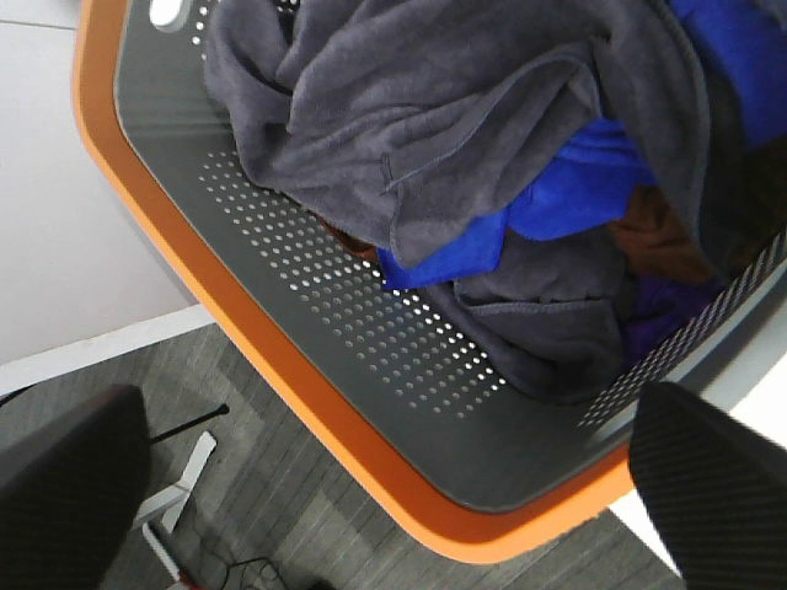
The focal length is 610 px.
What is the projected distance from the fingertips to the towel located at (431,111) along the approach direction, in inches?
10.2 inches.
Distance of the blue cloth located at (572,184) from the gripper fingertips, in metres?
0.250 metres.
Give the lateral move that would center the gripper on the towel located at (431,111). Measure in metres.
Right by 0.027 metres.
